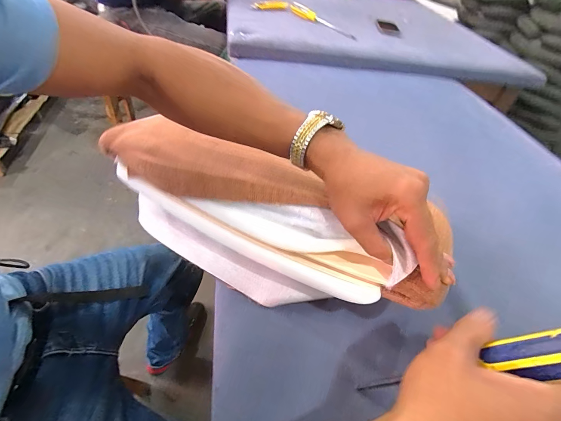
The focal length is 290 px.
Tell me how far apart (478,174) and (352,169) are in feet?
1.428

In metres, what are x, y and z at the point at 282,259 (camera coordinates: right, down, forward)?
(0.002, 0.053, 0.311)

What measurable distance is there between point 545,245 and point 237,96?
50.2 centimetres

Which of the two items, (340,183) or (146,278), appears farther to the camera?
(146,278)

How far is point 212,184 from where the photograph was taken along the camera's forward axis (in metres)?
0.310

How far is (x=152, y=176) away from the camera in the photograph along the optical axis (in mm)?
347

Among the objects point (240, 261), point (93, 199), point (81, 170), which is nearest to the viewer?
point (240, 261)

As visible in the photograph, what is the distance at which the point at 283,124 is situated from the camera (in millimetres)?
275

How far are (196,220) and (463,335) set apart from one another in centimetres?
28.0

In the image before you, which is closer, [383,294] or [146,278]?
[383,294]

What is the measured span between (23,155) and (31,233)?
1.962 feet

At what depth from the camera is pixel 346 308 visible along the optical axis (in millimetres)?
339

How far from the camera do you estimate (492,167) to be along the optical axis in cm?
56.7

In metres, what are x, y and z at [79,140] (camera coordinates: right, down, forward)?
(-1.157, -0.400, 1.661)

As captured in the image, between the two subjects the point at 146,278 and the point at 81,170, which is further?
the point at 81,170

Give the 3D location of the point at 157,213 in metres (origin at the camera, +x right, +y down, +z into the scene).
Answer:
(-0.171, 0.004, 0.402)

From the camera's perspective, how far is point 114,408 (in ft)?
1.436

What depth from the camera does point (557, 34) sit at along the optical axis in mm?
1212

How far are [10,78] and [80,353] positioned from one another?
16.07 inches

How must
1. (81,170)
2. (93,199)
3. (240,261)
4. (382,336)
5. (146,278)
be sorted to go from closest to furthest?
(382,336)
(240,261)
(146,278)
(93,199)
(81,170)

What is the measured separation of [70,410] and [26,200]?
3.990ft

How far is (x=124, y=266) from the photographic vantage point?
1.899ft

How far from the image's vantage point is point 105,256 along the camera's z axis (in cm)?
58.4
